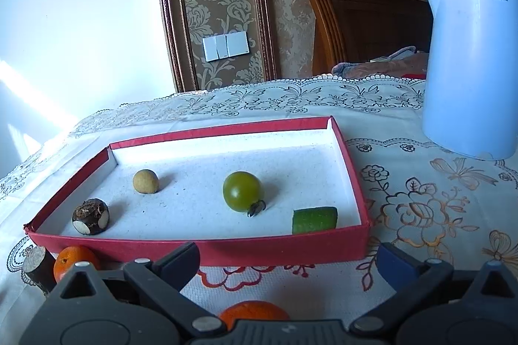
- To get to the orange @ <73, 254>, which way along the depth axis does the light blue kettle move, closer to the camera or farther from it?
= closer
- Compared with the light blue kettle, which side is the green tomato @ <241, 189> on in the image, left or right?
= left
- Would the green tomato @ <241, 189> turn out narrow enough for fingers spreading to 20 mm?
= no
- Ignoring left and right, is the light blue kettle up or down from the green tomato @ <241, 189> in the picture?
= up
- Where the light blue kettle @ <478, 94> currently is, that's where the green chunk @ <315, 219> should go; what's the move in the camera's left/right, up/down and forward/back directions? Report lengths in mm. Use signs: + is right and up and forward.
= [+200, +122, +76]
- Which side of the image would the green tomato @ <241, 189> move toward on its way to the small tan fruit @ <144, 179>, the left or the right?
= left
